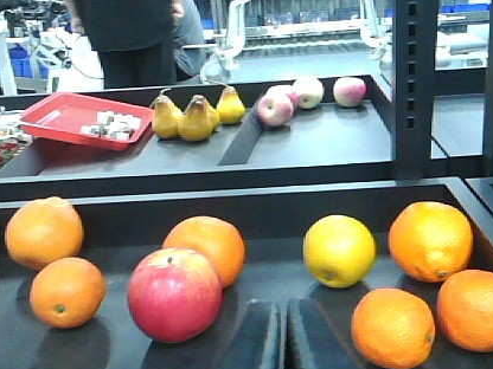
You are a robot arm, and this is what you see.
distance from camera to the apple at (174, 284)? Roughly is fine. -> 57 centimetres
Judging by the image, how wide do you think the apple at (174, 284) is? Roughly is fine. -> 9 centimetres
